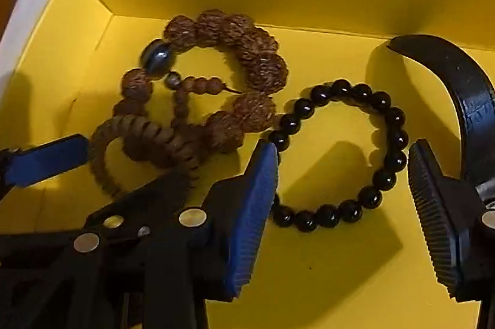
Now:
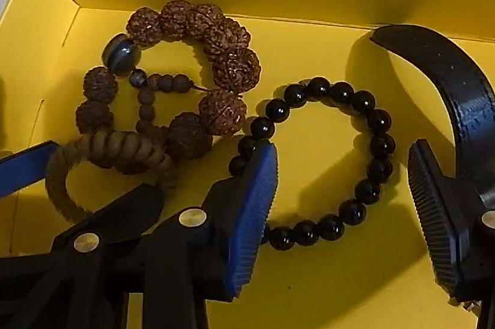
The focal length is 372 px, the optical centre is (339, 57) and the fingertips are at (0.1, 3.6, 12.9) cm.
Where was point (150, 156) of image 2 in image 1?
[178, 152]
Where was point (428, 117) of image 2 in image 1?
[437, 114]
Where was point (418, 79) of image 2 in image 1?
[430, 81]
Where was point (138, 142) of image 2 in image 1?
[170, 139]
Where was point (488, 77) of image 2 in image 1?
[491, 79]
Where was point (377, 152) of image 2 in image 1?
[392, 144]
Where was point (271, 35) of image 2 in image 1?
[299, 43]
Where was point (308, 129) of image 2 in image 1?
[331, 124]
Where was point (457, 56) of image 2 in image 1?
[463, 60]
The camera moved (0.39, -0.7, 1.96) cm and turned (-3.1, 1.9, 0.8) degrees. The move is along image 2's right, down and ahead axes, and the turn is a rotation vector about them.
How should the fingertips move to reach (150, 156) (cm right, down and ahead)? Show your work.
Match in image 1: (178, 152)
Lens distortion: too large to triangulate
Estimated depth ≈ 12.9 cm
Right of the camera ≈ -7.4 cm
Down from the camera ≈ 3.9 cm
Offset = (right, down, depth) - fingertips = (-7.4, 3.9, 12.9) - (0.1, 3.6, 12.9) = (-7.5, 0.3, 0.0) cm
Between the fingers? no
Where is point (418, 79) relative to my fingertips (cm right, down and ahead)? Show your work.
Match in image 1: (430, 81)
Lens distortion: small
Without the rotation = (430, 81) rotated by (3.1, -1.9, -0.8) degrees = (417, 60)
Parallax in y = 60 - 79 = -19 px
Pixels from centre = 60 - 57 = 3 px
Depth = (focal length * move down - pixels from centre * move ahead) / parallax = (372 * (-0.7) - 3 * 1.96) / (-19) = (-260.4 - 5.88) / (-19) = -266.28 / (-19) = 14.0 cm
Right of the camera = (x - centre x) * depth / focal length = (418 - 339) * 14.0 / 372 = 3.0 cm
Down from the camera = (y - centre y) * depth / focal length = (79 - 57) * 14.0 / 372 = 0.8 cm
Offset = (right, down, depth) - fingertips = (3.0, 0.8, 14.0) - (0.1, 3.6, 12.9) = (2.9, -2.8, 1.1) cm
Between the fingers? no
